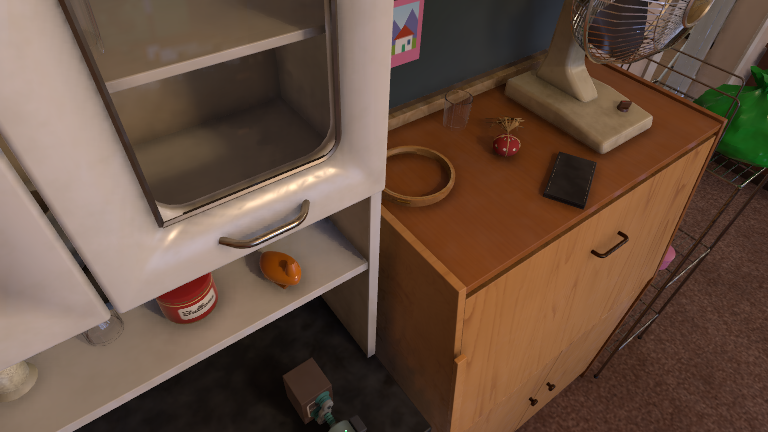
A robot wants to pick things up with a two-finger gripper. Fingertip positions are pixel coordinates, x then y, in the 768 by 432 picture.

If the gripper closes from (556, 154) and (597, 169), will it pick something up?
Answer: No

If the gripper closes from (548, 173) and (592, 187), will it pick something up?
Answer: Yes

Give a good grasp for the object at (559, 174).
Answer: [[548, 174], [592, 187]]

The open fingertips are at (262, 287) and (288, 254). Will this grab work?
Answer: Yes

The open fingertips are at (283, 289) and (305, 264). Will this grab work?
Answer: Yes

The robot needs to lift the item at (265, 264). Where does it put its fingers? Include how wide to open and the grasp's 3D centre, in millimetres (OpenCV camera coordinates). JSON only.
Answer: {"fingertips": [[254, 271], [303, 272]], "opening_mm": 85, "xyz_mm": [-183, 99, 840]}

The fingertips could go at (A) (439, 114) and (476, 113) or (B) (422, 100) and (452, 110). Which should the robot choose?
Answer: A

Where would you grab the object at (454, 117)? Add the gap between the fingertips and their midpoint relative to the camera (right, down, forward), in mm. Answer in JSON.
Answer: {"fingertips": [[438, 112], [475, 116]], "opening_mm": 83, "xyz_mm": [165, -230, 1091]}

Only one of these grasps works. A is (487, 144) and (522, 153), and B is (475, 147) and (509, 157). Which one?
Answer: A

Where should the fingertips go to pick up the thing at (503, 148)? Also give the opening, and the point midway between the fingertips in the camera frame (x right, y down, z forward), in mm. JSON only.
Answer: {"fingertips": [[489, 142], [520, 155]], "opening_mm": 75, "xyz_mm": [263, -146, 1046]}

